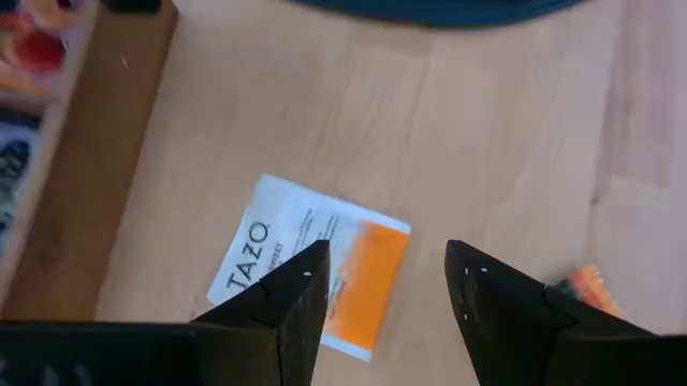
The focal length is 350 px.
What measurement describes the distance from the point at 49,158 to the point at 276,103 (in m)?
0.101

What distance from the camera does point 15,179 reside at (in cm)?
15.4

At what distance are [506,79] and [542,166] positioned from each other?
50mm

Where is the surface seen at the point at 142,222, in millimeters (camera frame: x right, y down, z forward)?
(-105, 13, 177)

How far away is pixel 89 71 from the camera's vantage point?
149 mm

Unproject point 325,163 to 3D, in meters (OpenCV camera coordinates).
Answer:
(-0.011, -0.017, 0.179)

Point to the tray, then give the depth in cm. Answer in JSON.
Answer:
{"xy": [96, 161], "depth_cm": 15.9}

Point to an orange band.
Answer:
(367,281)

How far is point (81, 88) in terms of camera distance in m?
0.146

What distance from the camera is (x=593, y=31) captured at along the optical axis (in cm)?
18.7

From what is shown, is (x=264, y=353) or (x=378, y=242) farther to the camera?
(x=378, y=242)

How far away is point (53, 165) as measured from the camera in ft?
0.452

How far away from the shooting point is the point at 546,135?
177mm

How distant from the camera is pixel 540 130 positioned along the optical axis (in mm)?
178

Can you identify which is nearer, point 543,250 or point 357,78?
point 543,250

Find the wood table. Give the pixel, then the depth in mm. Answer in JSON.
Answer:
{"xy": [451, 139], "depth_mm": 179}

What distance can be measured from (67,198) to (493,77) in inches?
8.32

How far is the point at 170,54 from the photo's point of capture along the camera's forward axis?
0.641ft

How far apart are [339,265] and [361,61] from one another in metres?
0.110

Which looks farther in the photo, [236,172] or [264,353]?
[236,172]
